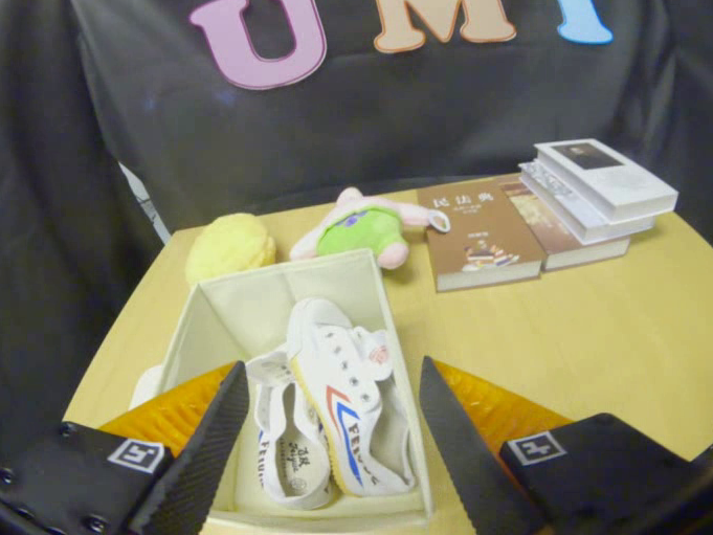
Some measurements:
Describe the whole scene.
A light wooden table stands in front of a black backdrop with large pastel letters on it. On the table are an open cream-colored box holding white sneakers, some soft toys behind it, and several books to the right. Black gripper fingers with orange pads reach in from the bottom of the view.
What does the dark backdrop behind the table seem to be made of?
Black fabric
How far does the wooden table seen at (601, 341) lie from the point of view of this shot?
The camera sees the wooden table seen at (601, 341) at a depth of 36.4 cm.
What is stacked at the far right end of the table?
A pile of books
